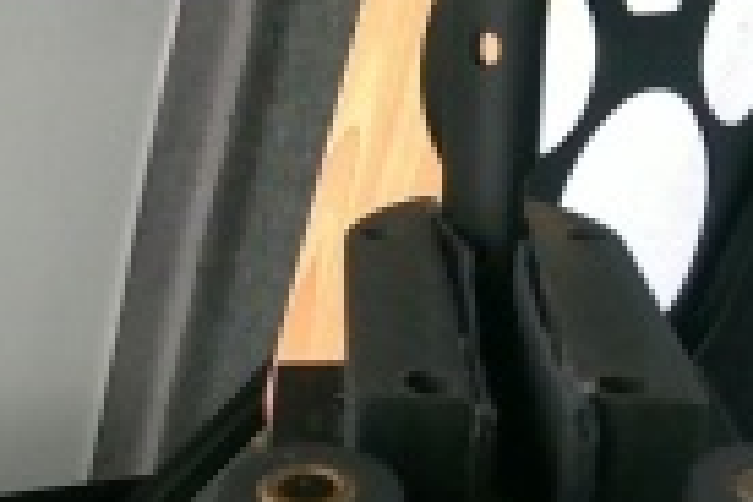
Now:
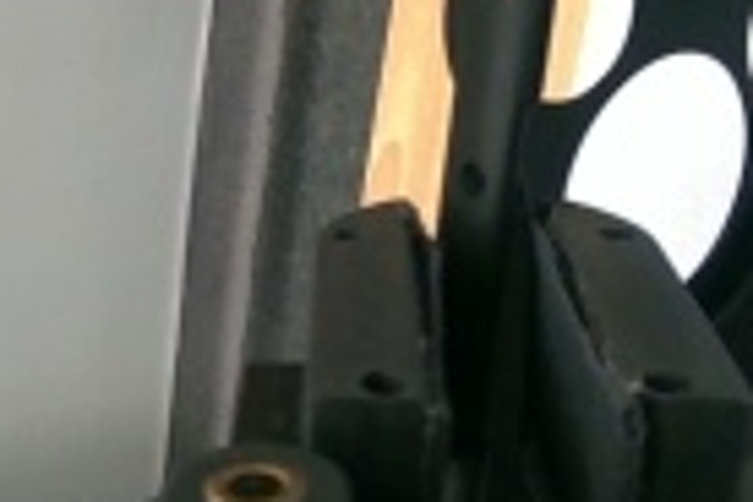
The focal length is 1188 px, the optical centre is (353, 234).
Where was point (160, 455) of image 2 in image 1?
[90, 440]
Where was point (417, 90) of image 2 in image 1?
[378, 77]
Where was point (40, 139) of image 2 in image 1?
out of view
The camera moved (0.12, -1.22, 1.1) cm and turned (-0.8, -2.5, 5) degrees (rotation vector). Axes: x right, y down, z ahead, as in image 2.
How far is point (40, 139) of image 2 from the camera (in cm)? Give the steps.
In image 1: out of view, so can't triangulate
Depth ≈ 133.8 cm
